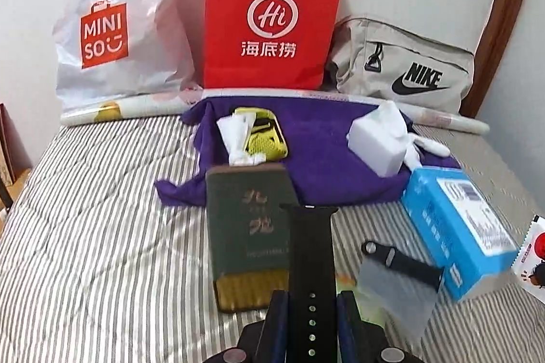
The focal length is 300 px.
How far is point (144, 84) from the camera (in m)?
0.374
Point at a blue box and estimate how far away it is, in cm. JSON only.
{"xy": [466, 238], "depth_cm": 26.8}
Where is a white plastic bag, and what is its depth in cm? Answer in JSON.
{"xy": [119, 32], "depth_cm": 29.4}
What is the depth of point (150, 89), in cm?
38.5
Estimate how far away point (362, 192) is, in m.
0.334
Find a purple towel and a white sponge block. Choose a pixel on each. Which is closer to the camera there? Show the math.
Purple towel: pixel (322, 139), depth ≈ 43.3 cm
White sponge block: pixel (370, 141), depth ≈ 37.3 cm
Comparison: 37.3 < 43.3
Answer: white sponge block
